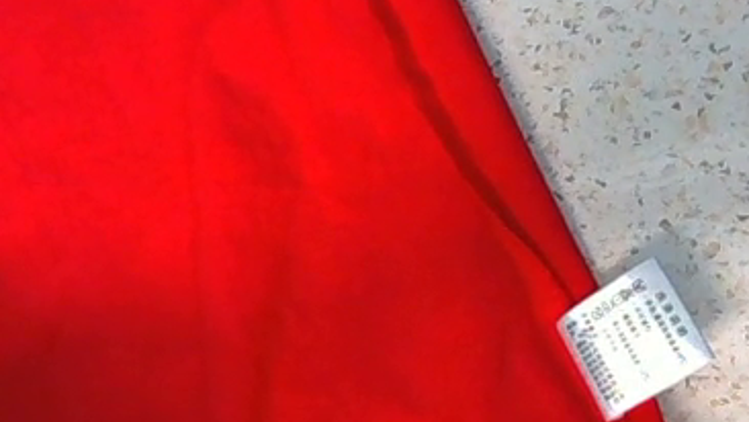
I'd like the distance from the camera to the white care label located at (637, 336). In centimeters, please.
20
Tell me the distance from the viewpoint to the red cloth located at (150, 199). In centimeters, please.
27
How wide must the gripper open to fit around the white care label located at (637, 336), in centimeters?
3
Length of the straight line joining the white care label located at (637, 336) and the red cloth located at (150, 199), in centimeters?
17
